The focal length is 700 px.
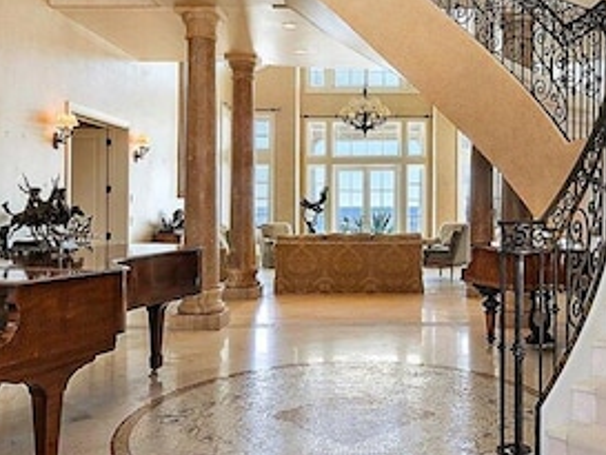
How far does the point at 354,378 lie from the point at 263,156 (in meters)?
11.4

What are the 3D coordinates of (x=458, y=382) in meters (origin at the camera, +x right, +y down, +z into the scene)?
(1.17, 1.15, 5.20)

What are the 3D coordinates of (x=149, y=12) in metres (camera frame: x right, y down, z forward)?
(-1.63, -2.36, 7.76)

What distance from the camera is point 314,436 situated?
419 cm

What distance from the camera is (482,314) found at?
8308 mm

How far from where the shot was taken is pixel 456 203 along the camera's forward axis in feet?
52.3

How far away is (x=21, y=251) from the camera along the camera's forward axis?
535 centimetres

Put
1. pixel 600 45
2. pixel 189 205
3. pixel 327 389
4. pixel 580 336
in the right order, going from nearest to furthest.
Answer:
pixel 580 336 → pixel 327 389 → pixel 600 45 → pixel 189 205

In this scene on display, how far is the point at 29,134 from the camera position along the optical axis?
7.21m

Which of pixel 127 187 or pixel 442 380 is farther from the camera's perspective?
pixel 127 187

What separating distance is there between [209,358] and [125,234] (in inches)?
168

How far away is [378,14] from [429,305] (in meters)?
4.31

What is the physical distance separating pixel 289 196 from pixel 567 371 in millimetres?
13348

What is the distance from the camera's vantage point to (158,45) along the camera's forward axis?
9362 millimetres

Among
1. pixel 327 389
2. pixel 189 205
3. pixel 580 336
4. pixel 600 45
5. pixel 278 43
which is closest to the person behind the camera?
pixel 580 336

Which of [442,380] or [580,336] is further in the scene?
[442,380]

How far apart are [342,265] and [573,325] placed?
6720mm

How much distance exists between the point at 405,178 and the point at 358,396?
38.6 ft

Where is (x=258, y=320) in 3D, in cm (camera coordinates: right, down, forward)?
(-46, 103, 809)

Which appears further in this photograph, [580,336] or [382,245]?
[382,245]

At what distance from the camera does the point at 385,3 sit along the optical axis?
5892 millimetres

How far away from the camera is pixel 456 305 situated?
9.00 m

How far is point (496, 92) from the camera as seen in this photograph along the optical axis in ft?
18.3
